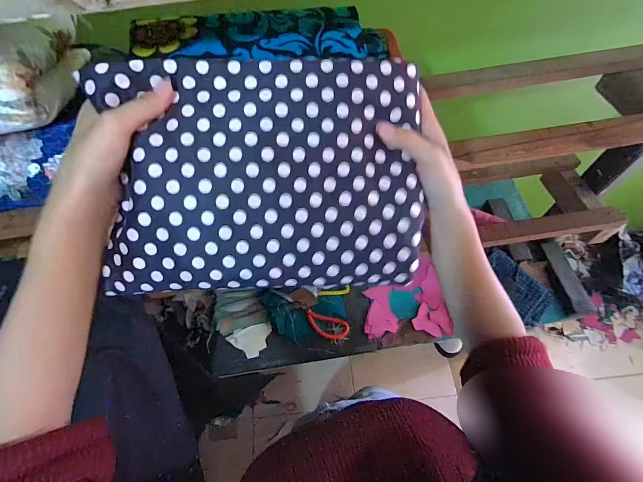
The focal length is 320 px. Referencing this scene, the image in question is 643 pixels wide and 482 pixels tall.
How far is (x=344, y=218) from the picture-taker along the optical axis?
266mm

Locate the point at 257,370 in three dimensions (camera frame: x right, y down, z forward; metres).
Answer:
(-0.147, 0.297, 0.736)

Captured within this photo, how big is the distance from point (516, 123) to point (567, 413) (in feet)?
3.587

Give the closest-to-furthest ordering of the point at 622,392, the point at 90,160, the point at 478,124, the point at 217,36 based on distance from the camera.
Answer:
the point at 90,160 < the point at 217,36 < the point at 478,124 < the point at 622,392

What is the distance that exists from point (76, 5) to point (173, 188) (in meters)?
0.138

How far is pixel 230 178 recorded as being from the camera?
0.251m

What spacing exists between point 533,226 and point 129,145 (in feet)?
2.905

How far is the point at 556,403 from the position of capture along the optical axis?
1187mm

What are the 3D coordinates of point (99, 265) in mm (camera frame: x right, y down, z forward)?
(-185, 21, 268)

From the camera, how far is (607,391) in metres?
1.059

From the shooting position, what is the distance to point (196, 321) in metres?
0.782

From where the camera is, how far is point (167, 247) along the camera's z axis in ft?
0.845

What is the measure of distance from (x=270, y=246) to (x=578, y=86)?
2.338 feet

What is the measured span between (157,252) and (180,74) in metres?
0.143

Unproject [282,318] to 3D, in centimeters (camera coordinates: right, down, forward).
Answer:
(-9.5, 18.5, 76.9)

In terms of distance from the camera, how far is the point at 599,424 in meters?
1.095

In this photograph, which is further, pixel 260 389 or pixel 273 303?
pixel 260 389

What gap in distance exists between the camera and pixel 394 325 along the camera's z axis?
2.555 ft

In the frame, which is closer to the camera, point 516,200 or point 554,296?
point 554,296

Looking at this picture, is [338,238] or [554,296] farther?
[554,296]

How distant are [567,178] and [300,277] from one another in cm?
71.0

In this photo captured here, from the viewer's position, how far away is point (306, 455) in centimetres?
38.1

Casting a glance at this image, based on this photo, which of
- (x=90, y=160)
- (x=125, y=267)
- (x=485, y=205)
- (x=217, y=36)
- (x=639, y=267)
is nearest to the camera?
(x=90, y=160)
